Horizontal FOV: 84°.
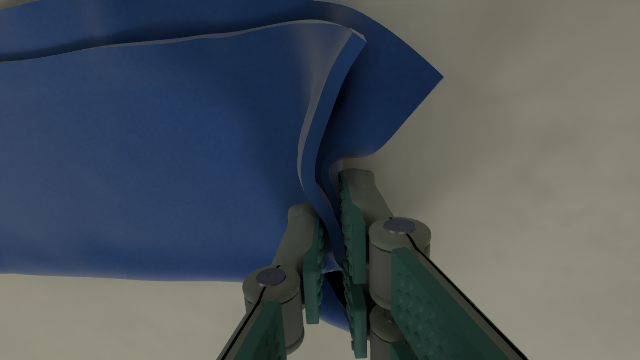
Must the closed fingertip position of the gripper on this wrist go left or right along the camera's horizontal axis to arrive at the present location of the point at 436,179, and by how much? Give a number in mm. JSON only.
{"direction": "right", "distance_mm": 56}

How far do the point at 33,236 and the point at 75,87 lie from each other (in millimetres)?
123

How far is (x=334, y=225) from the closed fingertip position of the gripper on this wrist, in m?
0.009

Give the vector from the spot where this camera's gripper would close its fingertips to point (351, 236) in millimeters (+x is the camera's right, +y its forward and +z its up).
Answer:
(4, -34, 8)

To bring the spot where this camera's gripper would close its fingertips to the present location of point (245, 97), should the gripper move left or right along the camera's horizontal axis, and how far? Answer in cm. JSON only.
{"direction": "left", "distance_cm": 4.0}

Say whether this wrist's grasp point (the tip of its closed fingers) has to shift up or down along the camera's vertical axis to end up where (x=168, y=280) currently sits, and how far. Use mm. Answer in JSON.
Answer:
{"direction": "down", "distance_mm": 44}

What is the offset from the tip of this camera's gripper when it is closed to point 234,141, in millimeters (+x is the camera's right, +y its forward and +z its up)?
(-48, 55, 42)

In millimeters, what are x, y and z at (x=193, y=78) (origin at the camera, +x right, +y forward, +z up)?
(-59, 169, 48)

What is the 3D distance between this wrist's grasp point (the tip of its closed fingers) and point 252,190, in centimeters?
8.1

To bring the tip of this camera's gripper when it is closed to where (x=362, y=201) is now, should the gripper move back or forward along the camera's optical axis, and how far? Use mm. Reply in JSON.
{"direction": "back", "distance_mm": 24}

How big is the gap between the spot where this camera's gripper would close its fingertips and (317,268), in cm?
2.9

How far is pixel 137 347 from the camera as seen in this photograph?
303mm

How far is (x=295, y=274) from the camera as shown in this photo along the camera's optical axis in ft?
0.308

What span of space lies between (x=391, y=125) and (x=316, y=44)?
0.044 metres

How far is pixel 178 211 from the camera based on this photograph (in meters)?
0.211

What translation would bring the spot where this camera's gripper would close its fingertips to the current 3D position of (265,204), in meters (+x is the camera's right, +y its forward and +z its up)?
(-0.035, 0.071, 0.009)

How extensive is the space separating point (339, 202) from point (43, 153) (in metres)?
0.180

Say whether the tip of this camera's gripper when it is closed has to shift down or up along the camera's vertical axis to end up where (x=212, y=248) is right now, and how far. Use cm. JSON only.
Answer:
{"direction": "down", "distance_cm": 2.0}

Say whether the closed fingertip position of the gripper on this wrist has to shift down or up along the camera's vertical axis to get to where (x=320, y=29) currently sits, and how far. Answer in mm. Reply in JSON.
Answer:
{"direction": "up", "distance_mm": 76}

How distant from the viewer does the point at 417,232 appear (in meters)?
0.084
